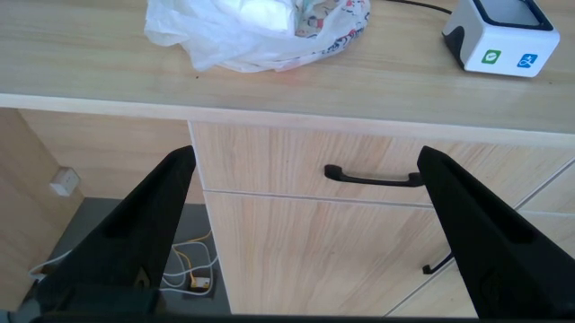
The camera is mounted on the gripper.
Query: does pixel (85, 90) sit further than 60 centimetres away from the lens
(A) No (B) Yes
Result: A
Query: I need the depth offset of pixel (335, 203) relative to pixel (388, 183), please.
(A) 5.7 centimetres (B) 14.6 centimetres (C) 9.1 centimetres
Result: A
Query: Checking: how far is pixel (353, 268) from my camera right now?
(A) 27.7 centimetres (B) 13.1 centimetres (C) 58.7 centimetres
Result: C
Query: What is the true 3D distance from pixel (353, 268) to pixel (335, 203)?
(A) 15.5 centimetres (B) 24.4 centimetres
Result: B
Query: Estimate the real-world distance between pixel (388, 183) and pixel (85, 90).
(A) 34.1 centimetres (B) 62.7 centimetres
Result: A
